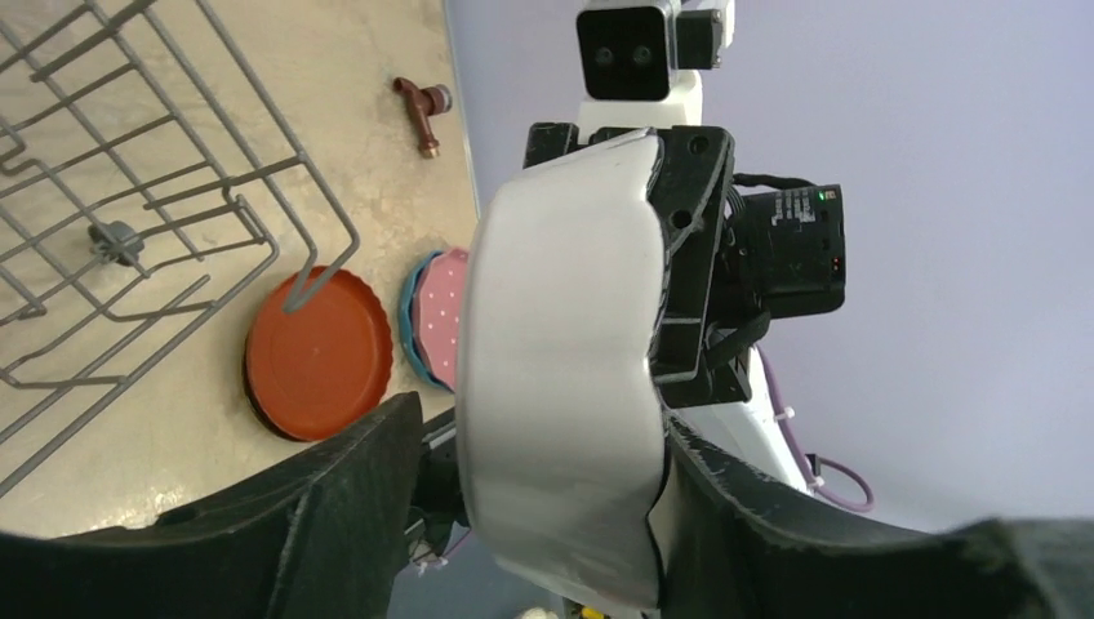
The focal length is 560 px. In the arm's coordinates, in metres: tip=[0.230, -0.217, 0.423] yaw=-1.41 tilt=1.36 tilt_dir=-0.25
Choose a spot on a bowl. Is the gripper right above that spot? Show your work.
Bowl: at (555, 388)
Where the gripper would land: (67, 425)
Gap right in the image ≈ -0.031 m, ignoring height (the point only appears right of the landing spot because of the viewpoint)
Gap up in the image ≈ -0.001 m
Image right, in the arm's axes = (cos(yaw), sin(yaw)) = (cos(-1.41), sin(-1.41)) = (0.160, -0.987)
Image up, in the arm's axes = (-sin(yaw), cos(yaw)) = (0.987, 0.160)
Move = gap right × image right + gap up × image up = -0.031 × (0.160, -0.987) + (-0.001) × (0.987, 0.160) = (-0.006, 0.030) m
Target = tip + move = (0.230, -0.217) + (-0.006, 0.030) = (0.224, -0.187) m
Distance to move = √((-0.006)² + 0.030²) = 0.031 m
Lined up (within 0.02 m)? 0.031 ≥ 0.02, so no
